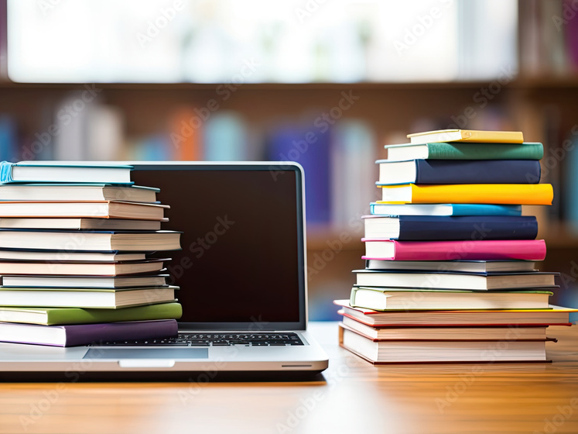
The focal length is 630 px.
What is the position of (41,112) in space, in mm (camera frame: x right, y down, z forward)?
(-827, -348, 2057)

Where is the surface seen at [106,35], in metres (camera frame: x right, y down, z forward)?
(-0.59, -0.59, 2.01)

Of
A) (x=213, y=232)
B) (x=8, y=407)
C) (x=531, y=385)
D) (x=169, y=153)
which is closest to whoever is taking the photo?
(x=8, y=407)

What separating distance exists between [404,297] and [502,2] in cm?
156

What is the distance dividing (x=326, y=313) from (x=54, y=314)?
1.40 m

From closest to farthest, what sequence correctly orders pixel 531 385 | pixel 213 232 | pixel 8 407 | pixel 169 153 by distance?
pixel 8 407
pixel 531 385
pixel 213 232
pixel 169 153

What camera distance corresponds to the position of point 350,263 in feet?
7.11

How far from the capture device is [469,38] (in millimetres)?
2080

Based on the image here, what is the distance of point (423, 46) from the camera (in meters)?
2.12

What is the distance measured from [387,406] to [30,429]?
0.33 metres

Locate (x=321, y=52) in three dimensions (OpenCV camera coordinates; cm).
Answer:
(10, -53, 203)

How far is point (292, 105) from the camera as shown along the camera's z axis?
7.07 ft

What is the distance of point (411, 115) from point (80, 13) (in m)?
1.16

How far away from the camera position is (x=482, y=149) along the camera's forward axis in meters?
0.83

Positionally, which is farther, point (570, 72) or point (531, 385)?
point (570, 72)

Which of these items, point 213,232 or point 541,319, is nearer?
point 541,319

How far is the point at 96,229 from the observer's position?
79cm

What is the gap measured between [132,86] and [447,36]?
105cm

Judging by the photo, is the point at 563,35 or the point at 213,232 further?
the point at 563,35

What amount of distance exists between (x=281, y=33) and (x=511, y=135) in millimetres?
1355

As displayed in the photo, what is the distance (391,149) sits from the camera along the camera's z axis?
893 millimetres

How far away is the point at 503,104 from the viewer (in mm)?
2147

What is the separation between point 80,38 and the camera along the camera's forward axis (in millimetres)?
1994
